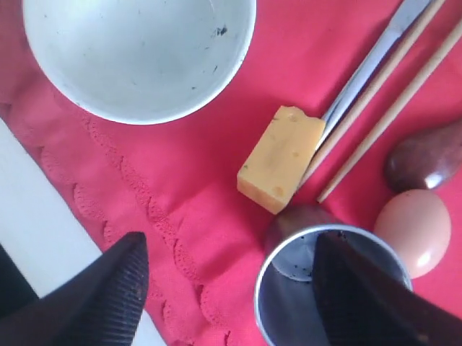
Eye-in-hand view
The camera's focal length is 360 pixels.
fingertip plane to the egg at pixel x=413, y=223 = 8.7 cm
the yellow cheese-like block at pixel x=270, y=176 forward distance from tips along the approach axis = 9.2 cm
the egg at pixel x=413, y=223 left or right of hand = right
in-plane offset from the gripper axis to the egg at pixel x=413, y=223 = 11.0 cm right, 3.8 cm down
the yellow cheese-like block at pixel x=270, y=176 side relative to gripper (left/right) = right
